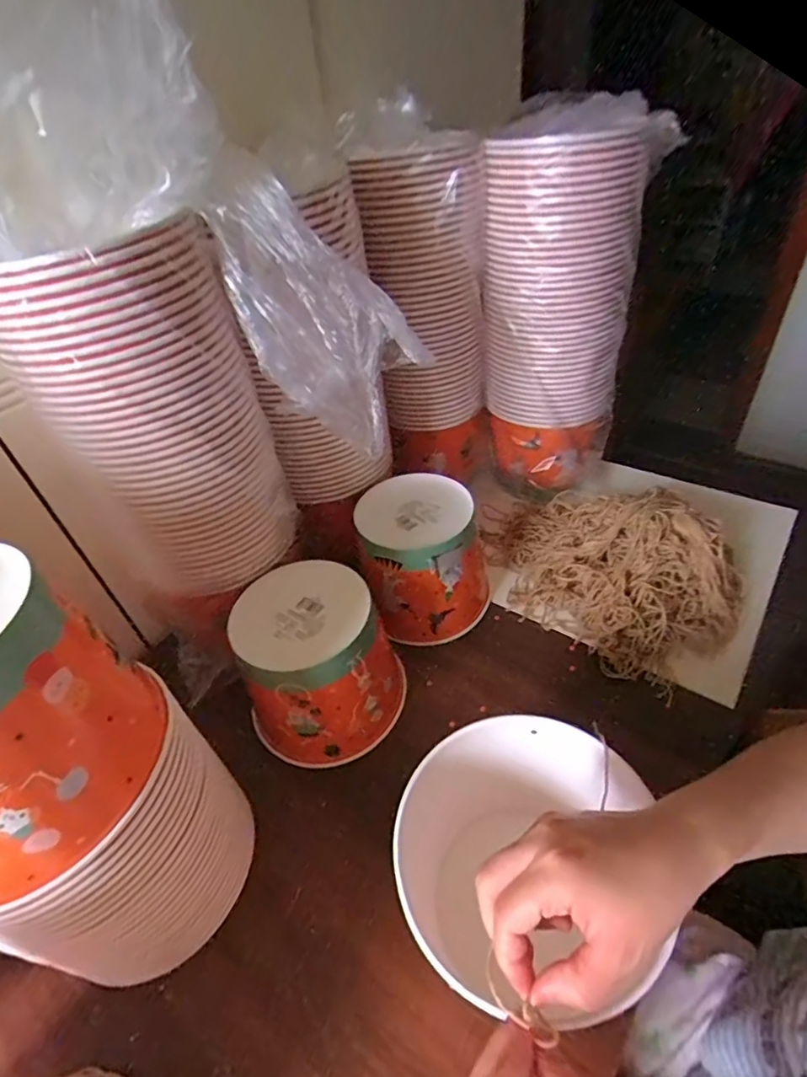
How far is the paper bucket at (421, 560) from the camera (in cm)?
59.2
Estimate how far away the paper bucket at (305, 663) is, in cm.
50.4
